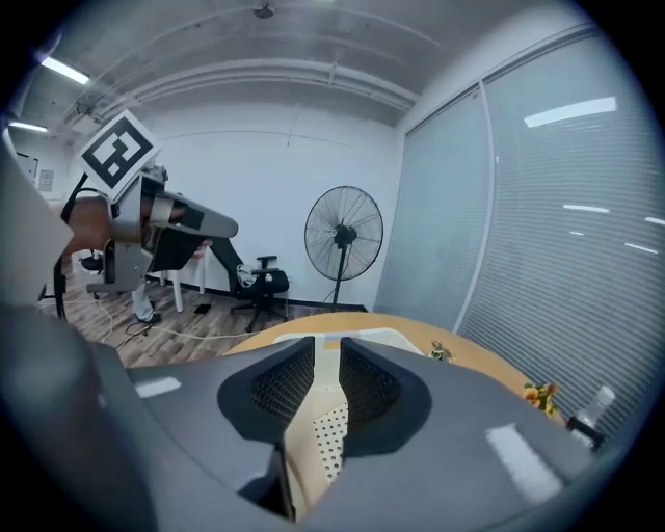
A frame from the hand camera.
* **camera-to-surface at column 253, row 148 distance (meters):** 1.46
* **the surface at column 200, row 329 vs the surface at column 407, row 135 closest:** surface at column 200, row 329
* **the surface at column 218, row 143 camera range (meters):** 1.37
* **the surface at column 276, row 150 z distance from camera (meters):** 1.50
